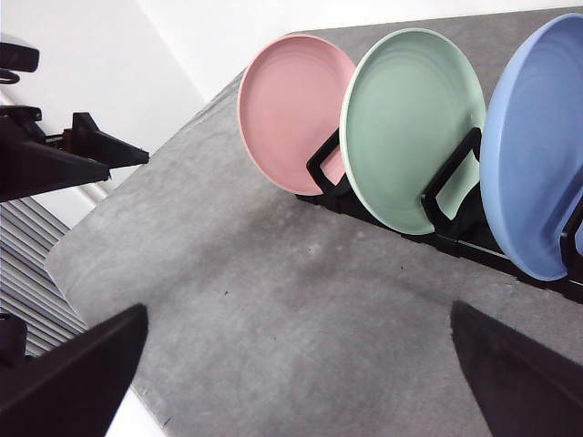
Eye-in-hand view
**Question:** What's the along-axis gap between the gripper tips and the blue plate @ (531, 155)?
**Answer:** 22.0 cm.

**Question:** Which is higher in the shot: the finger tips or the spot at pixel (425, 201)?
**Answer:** The spot at pixel (425, 201).

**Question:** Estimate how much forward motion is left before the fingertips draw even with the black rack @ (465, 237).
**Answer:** 27.1 cm.

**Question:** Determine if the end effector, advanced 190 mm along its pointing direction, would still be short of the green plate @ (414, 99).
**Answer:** Yes.

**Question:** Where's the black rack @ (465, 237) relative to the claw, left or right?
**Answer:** Right.

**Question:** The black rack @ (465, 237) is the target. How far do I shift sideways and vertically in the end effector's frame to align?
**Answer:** Right 16.5 cm / down 9.5 cm.

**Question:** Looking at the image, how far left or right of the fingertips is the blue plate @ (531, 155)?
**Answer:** Right 18.5 cm.

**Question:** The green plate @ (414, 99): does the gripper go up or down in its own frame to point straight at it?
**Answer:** Up.

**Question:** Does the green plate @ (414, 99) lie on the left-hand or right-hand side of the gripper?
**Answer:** Right.

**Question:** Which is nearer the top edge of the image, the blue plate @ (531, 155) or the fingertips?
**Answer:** The blue plate @ (531, 155).

